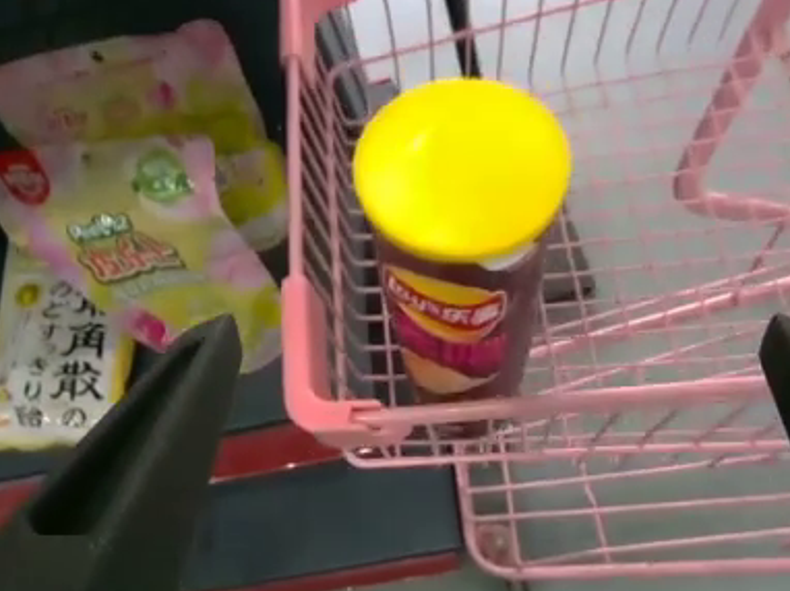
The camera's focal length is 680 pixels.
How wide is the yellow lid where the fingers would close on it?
69 mm wide.
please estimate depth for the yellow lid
Somewhere near 220 mm.
